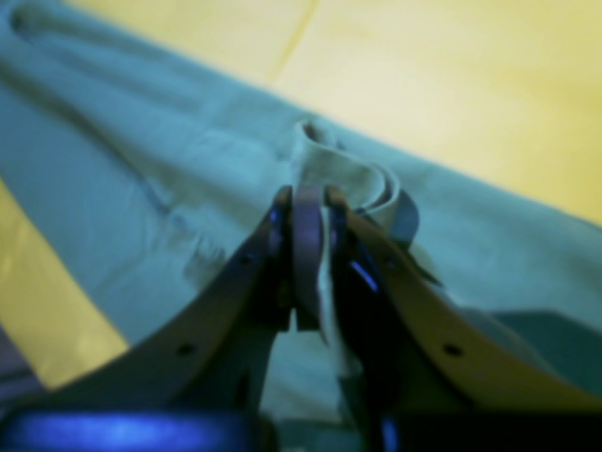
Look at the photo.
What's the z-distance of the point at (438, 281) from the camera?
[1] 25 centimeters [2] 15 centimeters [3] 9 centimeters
2
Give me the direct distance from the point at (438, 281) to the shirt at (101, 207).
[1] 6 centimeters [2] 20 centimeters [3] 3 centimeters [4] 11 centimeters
2
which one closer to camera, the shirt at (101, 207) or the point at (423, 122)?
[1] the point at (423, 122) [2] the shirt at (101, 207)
1
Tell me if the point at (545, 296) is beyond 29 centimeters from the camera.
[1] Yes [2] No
2
